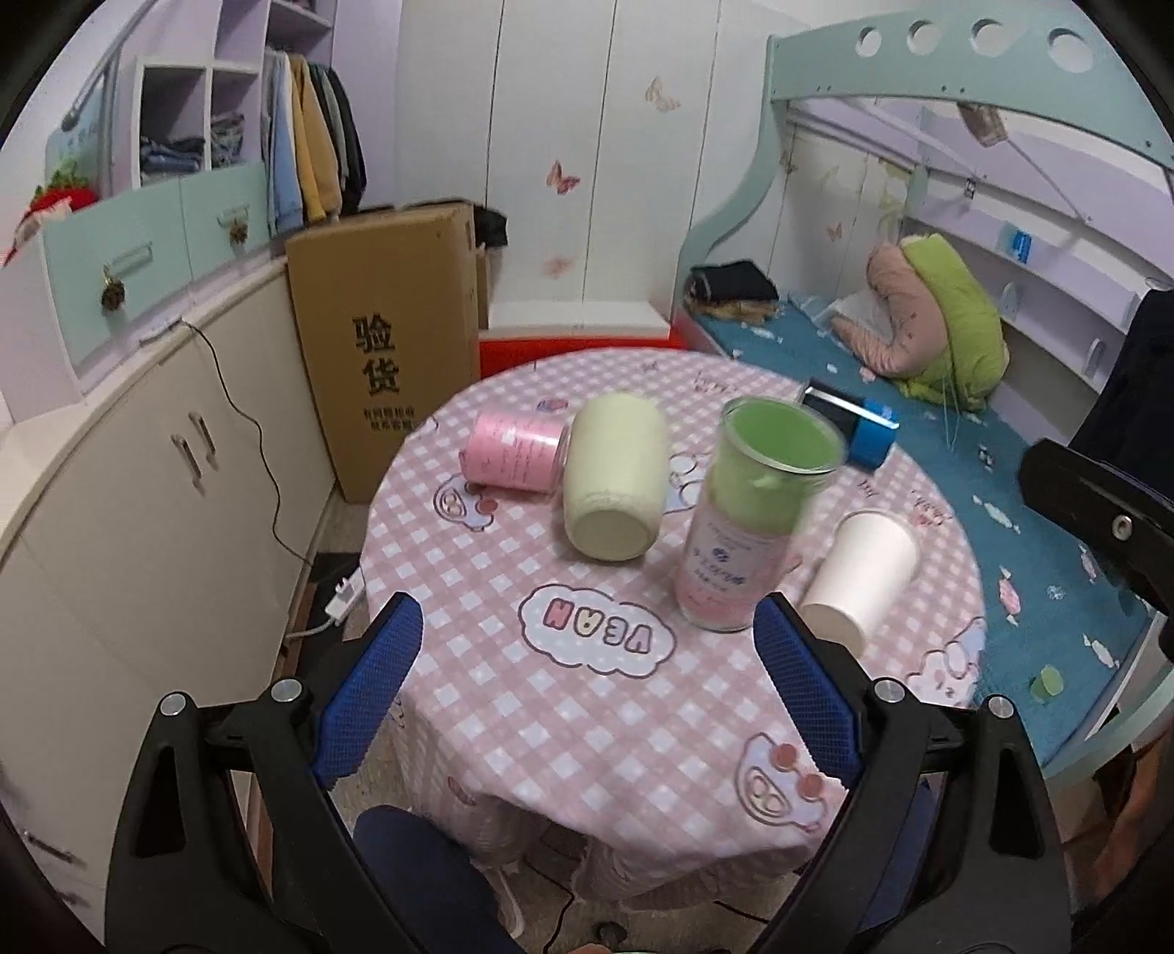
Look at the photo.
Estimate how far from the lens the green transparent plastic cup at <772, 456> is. ~22.3 cm
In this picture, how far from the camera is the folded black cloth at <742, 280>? ~149.7 cm
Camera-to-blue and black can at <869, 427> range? ~38.6 cm
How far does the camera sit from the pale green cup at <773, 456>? ~22.3 cm
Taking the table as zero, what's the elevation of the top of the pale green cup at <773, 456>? ~13.2 cm
